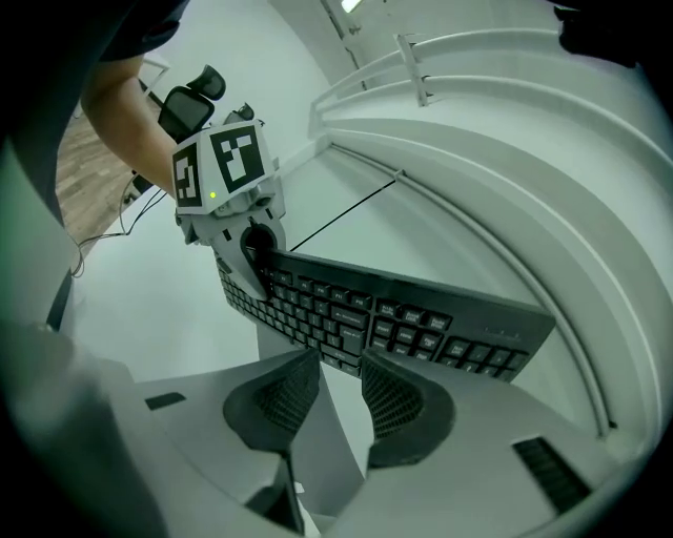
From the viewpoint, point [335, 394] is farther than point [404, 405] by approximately 42.2 centimetres.
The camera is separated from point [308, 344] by 18.7 centimetres.
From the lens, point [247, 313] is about 24.6 centimetres away.
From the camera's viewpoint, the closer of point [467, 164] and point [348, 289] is point [348, 289].
